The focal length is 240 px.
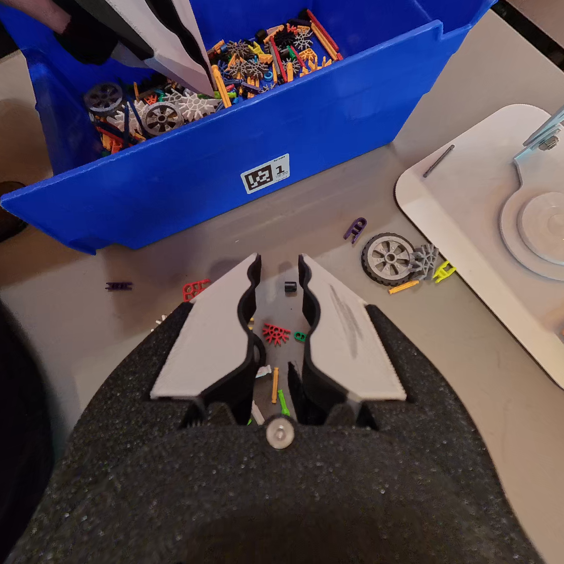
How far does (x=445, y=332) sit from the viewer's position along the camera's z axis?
18.8 centimetres

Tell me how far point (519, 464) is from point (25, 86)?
58.9cm

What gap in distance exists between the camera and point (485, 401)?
0.575ft

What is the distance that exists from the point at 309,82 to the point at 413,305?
0.170m

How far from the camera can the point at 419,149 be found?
22.5 centimetres

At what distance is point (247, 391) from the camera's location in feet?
0.243

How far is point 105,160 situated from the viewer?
0.388ft

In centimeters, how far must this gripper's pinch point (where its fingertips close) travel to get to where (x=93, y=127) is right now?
25.1

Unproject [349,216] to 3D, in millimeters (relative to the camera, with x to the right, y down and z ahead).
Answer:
(62, -60, 215)

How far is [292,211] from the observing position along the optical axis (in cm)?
22.0

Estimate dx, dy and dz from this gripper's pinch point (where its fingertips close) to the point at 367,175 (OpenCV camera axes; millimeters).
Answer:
(80, -85, 70)

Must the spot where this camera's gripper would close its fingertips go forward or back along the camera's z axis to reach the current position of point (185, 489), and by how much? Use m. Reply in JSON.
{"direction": "back", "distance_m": 0.109}

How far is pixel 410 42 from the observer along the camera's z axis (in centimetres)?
12.7

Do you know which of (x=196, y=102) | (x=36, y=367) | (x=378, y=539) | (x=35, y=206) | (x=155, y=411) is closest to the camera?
(x=378, y=539)

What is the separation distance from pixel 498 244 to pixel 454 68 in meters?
0.193

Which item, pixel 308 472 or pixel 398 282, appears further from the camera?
pixel 398 282

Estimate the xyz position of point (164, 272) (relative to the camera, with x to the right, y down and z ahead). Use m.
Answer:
(-0.107, -0.009, 0.214)

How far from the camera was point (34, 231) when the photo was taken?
9.07 inches

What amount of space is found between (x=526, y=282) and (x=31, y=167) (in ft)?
1.557

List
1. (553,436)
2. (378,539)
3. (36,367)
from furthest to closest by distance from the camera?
(36,367) > (553,436) > (378,539)

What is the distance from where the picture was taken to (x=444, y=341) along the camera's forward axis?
18.6 centimetres

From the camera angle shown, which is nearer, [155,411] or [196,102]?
[155,411]

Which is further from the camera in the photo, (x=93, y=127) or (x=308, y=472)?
(x=93, y=127)

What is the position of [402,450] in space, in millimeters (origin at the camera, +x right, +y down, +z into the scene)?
(25, 35, 49)

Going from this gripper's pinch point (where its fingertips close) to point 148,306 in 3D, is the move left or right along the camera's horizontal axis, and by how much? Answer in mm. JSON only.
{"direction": "left", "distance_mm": 117}

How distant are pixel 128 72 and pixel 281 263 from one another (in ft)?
0.848

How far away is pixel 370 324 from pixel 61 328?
258 millimetres
